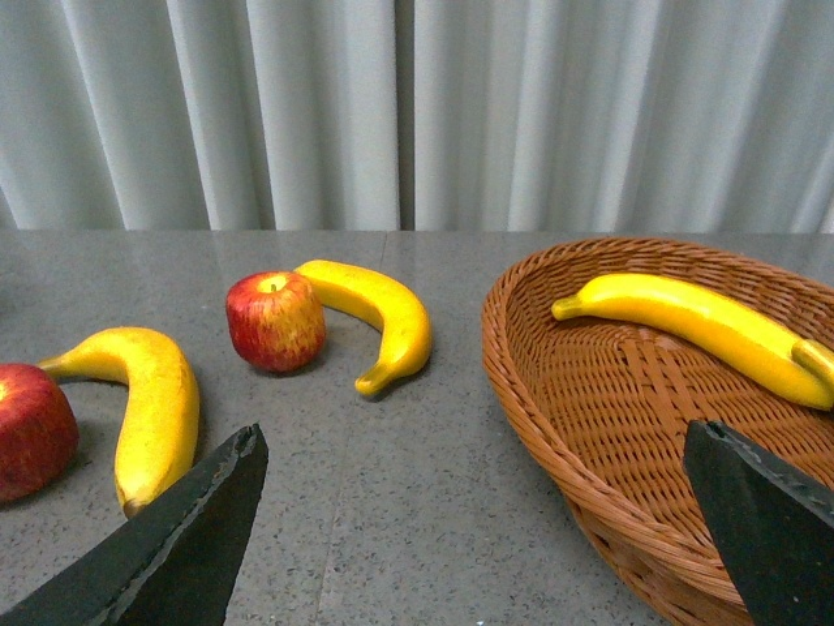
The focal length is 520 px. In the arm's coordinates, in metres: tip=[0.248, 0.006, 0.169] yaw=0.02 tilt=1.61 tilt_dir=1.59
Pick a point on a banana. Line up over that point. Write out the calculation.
Banana: at (691, 321)
Spot straight below the gripper: below the image
Error right in the image ≈ 0.188 m
Error up in the image ≈ 0.256 m
Image right, in the arm's axes = (cos(yaw), sin(yaw)) = (cos(0.02), sin(0.02)) = (1.000, 0.020)
Image up, in the arm's axes = (-sin(yaw), cos(yaw)) = (-0.020, 1.000)
Move = error right × image right + error up × image up = 0.188 × (1.000, 0.020) + 0.256 × (-0.020, 1.000) = (0.183, 0.260) m
New position = tip + move = (0.248, 0.006) + (0.183, 0.260) = (0.431, 0.266) m
Length of the move = √(0.183² + 0.260²) = 0.318 m
Lined up to begin with (within 0.02 m)? 0.318 ≥ 0.02, so no
